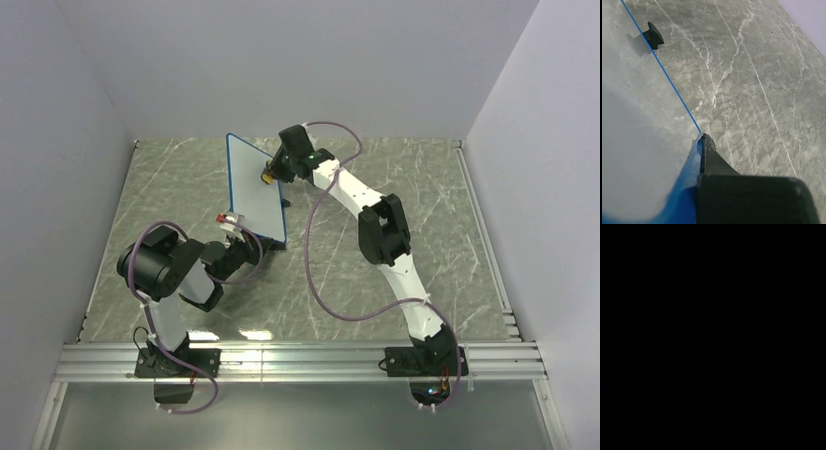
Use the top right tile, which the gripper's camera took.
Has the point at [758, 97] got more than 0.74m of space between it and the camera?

No

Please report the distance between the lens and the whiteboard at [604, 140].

0.150m

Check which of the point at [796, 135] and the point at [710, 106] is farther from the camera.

The point at [796, 135]

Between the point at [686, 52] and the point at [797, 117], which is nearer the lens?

The point at [686, 52]

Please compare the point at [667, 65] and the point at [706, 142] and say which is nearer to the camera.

The point at [706, 142]

